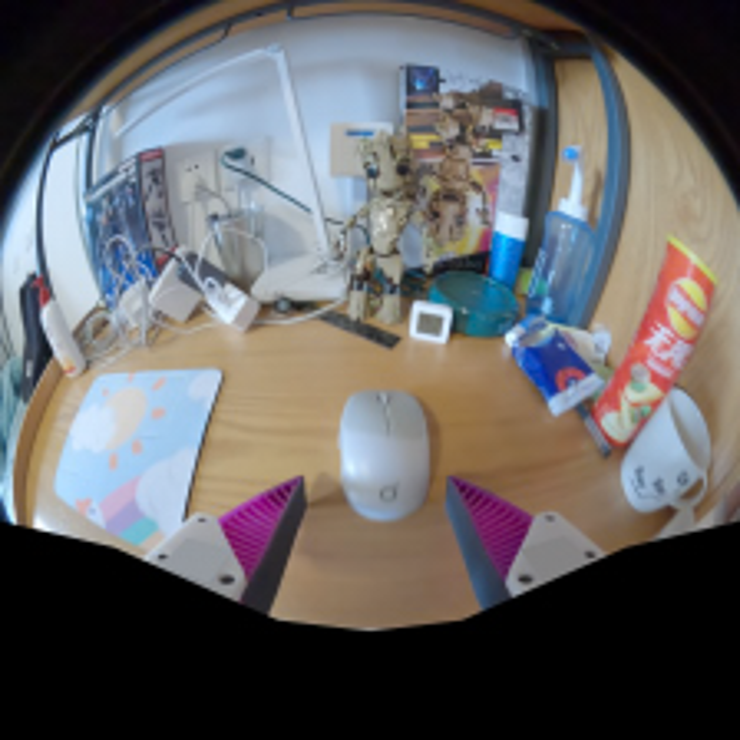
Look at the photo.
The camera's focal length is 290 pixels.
the point at x=566, y=351 camera range: 269mm
the point at x=573, y=477 depth from viewpoint: 193mm
farther one between the point at x=348, y=272 and the point at x=308, y=563: the point at x=348, y=272
the point at x=308, y=563 to the point at x=348, y=272 straight line: 353mm
range to the point at x=579, y=553: 61mm
nearest to cam (the point at x=371, y=137|the point at x=335, y=507): the point at x=335, y=507
dist the point at x=371, y=137 to the point at x=579, y=553: 448mm
direct distance the point at x=573, y=477–the point at x=335, y=507: 203mm
